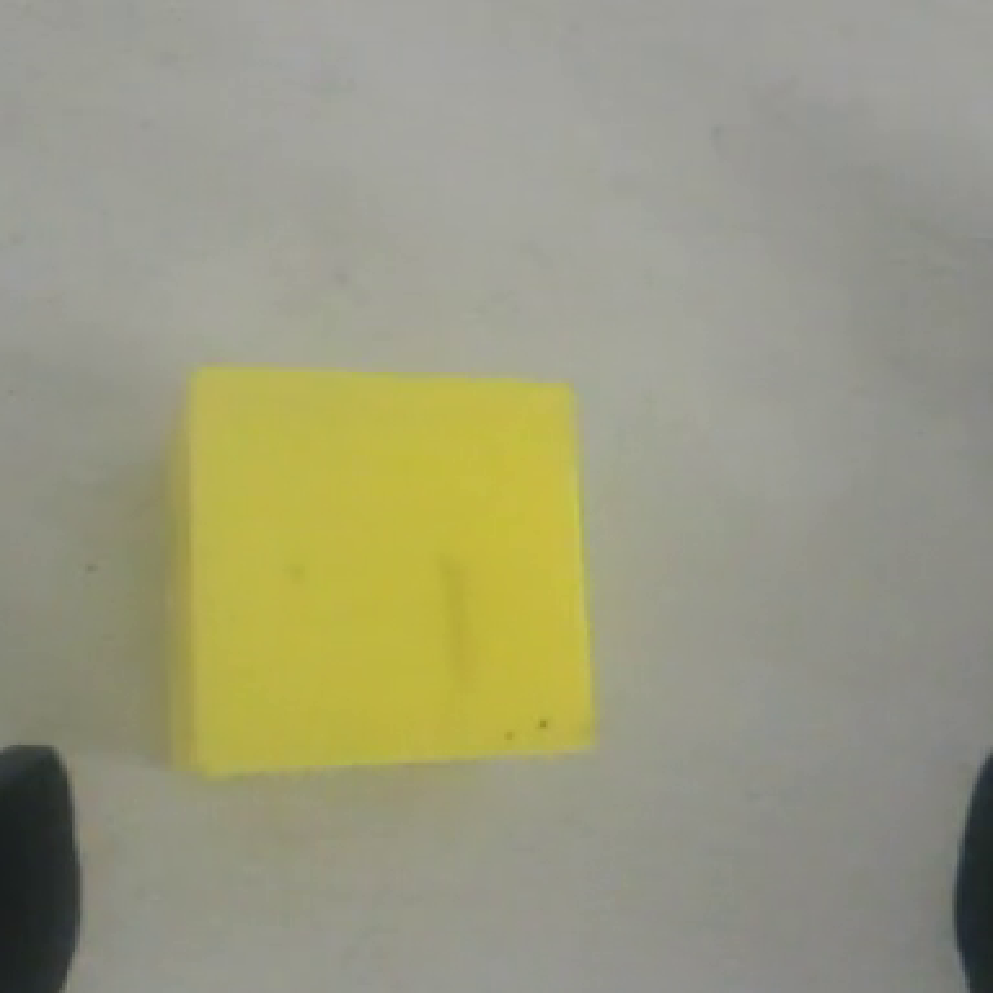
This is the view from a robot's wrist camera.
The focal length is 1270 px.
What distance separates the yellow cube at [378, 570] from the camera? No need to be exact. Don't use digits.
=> Nineteen centimetres
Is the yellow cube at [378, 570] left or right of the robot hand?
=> Left
